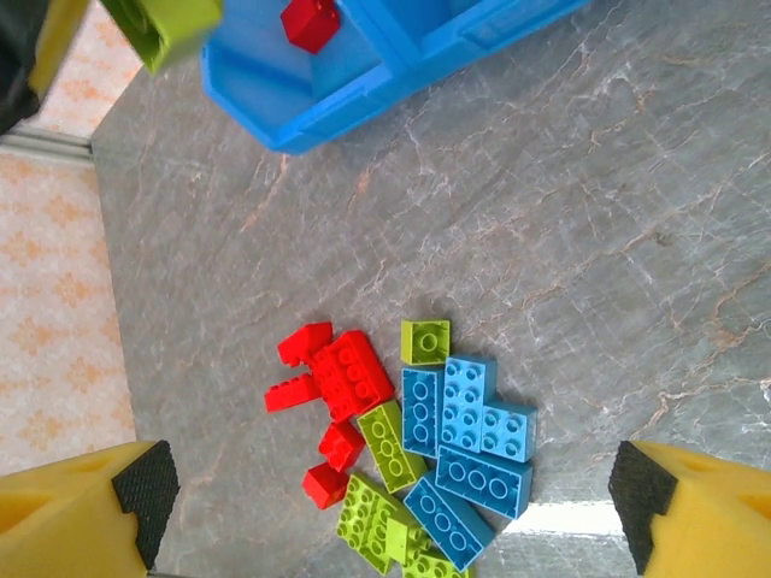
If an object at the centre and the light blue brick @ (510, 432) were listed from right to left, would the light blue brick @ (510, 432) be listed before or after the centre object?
before
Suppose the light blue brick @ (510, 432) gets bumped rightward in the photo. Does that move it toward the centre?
no
